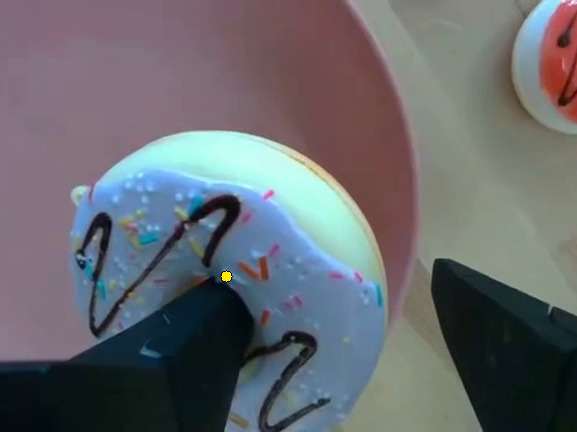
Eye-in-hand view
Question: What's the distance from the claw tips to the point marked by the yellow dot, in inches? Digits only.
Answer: 1.6

